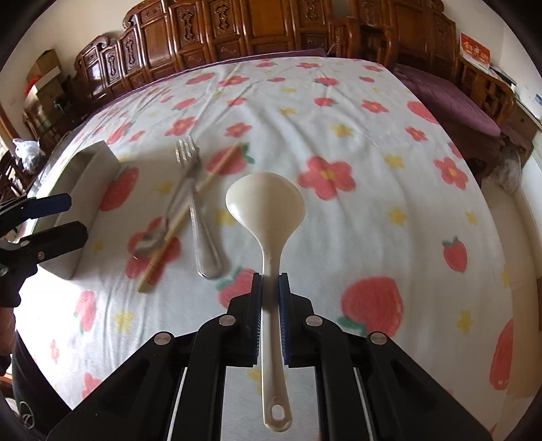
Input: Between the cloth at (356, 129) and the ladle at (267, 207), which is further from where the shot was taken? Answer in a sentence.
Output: Comparing how far the ladle at (267, 207) and the cloth at (356, 129) are from the camera, the farther is the cloth.
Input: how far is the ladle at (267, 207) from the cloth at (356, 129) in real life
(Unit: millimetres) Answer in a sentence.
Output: The straight-line distance between the cloth at (356, 129) and the ladle at (267, 207) is 186 millimeters.
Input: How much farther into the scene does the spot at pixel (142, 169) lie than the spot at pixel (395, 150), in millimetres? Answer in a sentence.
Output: How much farther the spot at pixel (142, 169) is than the spot at pixel (395, 150) from the camera: 41 millimeters.
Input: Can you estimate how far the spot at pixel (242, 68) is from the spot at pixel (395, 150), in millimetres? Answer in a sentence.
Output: The distance from the spot at pixel (395, 150) to the spot at pixel (242, 68) is 436 millimeters.
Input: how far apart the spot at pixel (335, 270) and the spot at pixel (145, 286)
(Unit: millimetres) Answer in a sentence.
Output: The actual distance between the spot at pixel (335, 270) and the spot at pixel (145, 286) is close to 159 millimeters.
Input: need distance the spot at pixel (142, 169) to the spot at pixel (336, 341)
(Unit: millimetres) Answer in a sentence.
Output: The distance separating the spot at pixel (142, 169) and the spot at pixel (336, 341) is roughly 292 millimeters.
